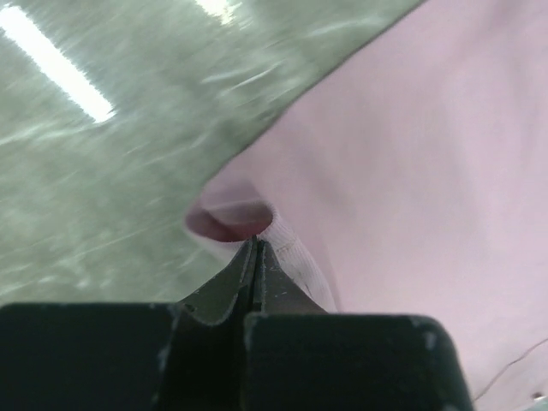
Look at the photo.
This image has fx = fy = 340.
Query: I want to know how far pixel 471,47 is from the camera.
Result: 19.4 cm
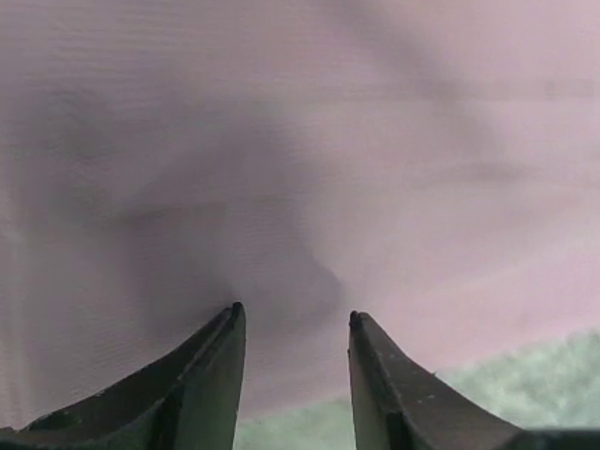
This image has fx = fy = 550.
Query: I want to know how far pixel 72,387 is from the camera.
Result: 14.8 cm
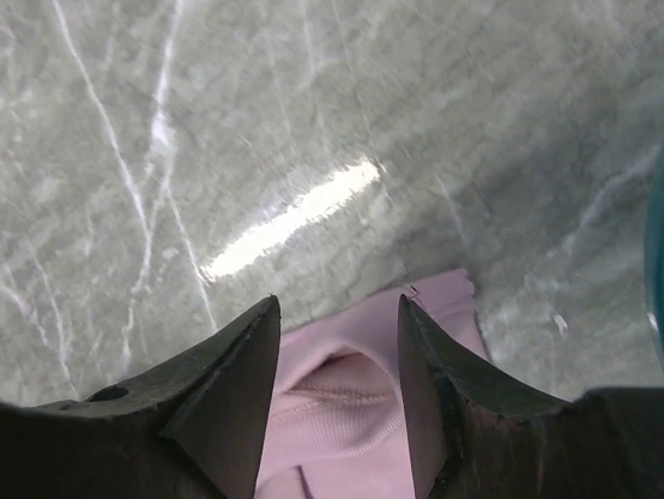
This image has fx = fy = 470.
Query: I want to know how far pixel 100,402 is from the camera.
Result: 7.2 cm
